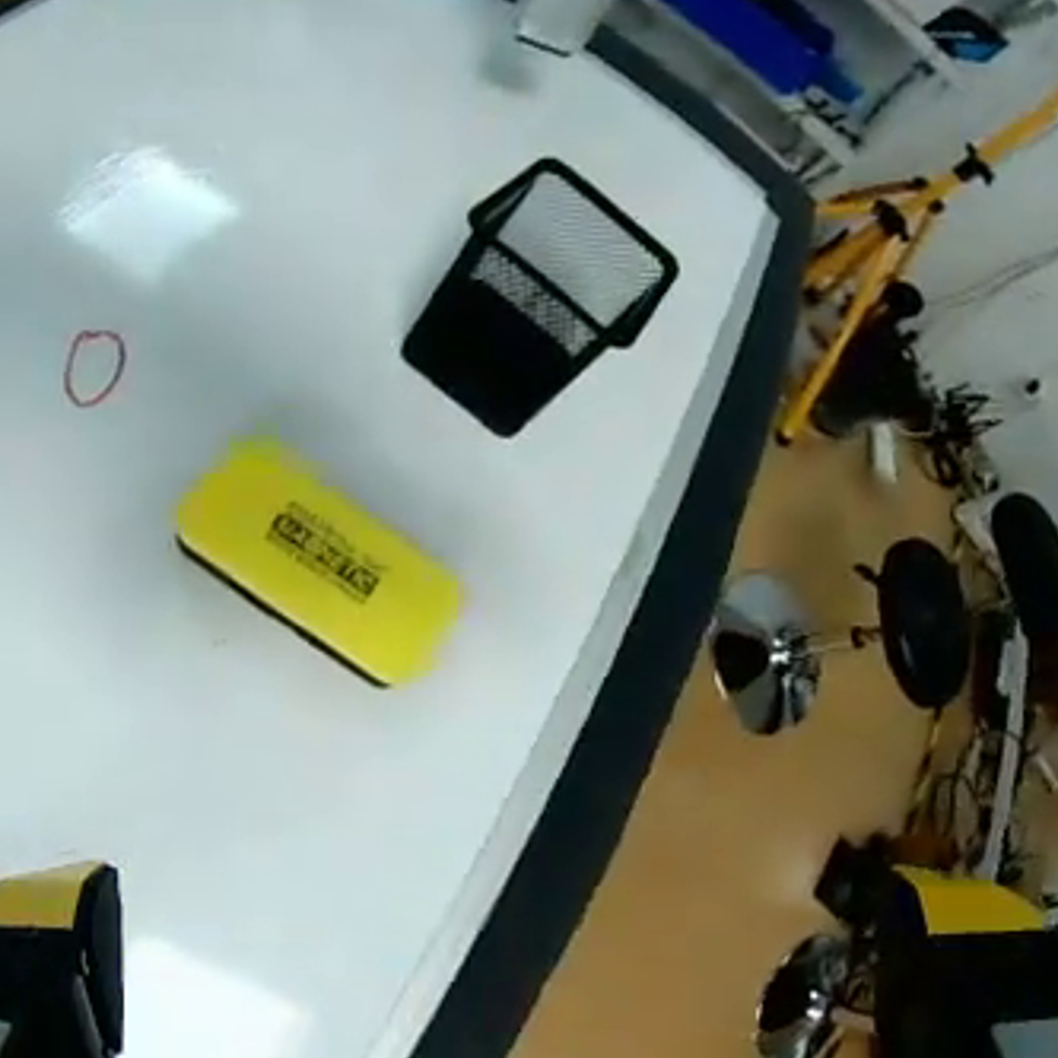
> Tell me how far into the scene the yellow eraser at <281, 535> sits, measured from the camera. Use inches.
9.3 inches.
